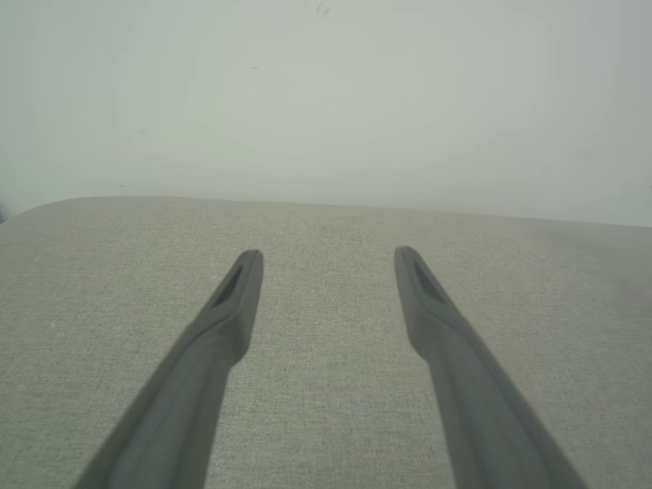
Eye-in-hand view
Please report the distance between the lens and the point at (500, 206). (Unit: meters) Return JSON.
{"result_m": 0.699}
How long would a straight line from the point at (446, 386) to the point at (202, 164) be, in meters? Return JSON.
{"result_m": 0.672}
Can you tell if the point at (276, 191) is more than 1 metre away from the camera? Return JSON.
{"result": false}
